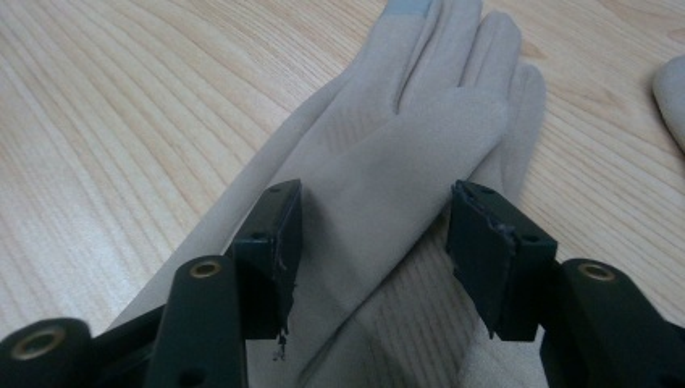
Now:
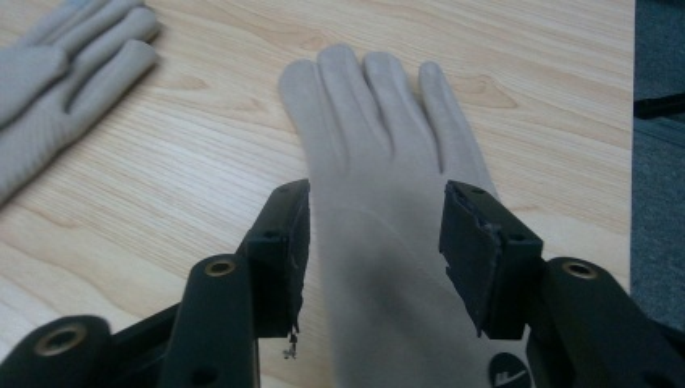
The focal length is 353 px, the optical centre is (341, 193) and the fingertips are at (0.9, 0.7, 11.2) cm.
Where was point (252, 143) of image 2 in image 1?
[609, 149]
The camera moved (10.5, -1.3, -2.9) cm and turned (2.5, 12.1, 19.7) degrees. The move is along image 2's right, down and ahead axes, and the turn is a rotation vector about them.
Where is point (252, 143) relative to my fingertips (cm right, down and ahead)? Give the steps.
Same point in image 1: (609, 149)
Lens distortion: small
Corrected for the turn = (609, 149) rotated by (-2.5, -12.1, -19.7) degrees = (483, 103)
Parallax in x = 483 − 252 = 231 px
Pixels from centre = 483 − 341 = 142 px
Depth = (focal length × move right − pixels from centre × move ahead) ÷ parallax = (353 × 10.5 − 142 × (-2.9)) ÷ 231 = (3706.5 − (-411.8)) ÷ 231 = 4118.3 ÷ 231 = 17.8 cm
Right of the camera = (x − centre x) × depth ÷ focal length = (252 − 341) × 17.8 ÷ 353 = -4.5 cm
Down from the camera = (y − centre y) × depth ÷ focal length = (143 − 193) × 17.8 ÷ 353 = -2.5 cm
From the fingertips = (right, down, depth) − fingertips = (-4.5, -2.5, 17.8) − (0.9, 0.7, 11.2) = (-5.4, -3.2, 6.6) cm
If I closed now, would that point be between the fingertips? no
